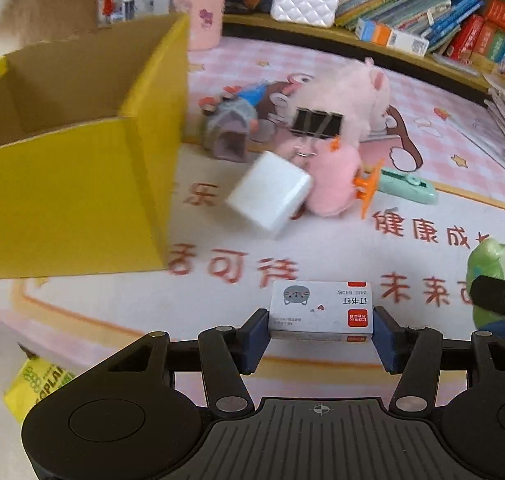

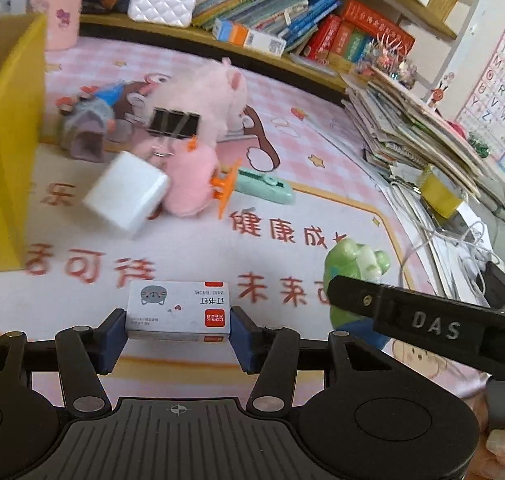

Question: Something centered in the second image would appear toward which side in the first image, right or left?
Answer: right

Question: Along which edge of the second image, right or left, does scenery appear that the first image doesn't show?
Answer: right

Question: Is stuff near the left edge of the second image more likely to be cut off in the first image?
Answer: no

